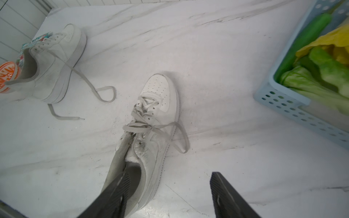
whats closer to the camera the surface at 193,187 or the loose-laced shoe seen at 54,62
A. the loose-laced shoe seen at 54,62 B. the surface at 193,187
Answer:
B. the surface at 193,187
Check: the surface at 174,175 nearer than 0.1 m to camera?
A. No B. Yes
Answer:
A. No
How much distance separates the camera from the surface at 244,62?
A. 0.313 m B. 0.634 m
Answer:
A. 0.313 m
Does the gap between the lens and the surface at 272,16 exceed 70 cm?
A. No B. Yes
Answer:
A. No
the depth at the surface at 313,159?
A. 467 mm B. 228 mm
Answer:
B. 228 mm
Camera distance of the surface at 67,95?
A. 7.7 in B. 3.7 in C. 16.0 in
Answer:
C. 16.0 in
